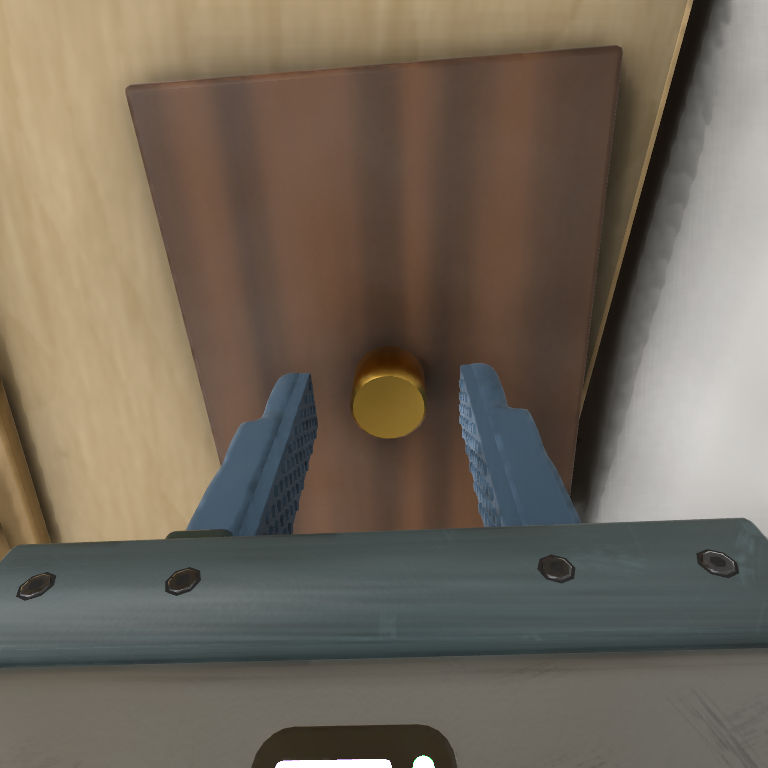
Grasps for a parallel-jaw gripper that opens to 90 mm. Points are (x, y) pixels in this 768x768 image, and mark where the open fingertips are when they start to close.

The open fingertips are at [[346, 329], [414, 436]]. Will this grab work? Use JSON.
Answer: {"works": true}

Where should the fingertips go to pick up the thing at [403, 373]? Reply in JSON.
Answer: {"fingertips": [[320, 379], [457, 383]]}

